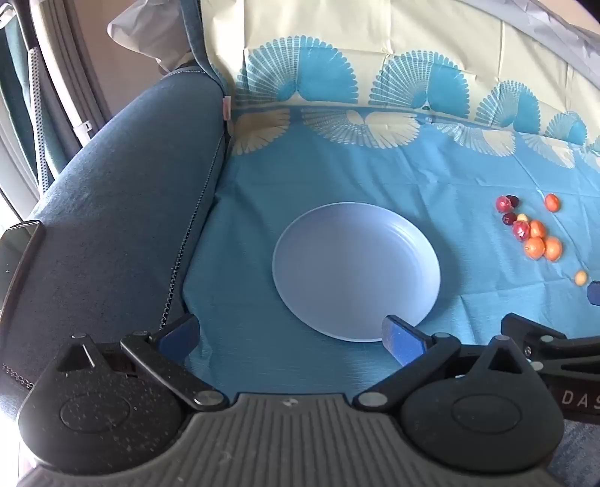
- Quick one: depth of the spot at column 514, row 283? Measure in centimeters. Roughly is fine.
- approximately 30 centimeters
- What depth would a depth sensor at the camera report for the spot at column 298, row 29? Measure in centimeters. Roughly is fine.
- approximately 45 centimeters
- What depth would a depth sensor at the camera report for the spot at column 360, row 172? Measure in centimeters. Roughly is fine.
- approximately 46 centimeters
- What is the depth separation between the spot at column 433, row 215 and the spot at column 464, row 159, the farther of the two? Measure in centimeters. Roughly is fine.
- approximately 8 centimeters
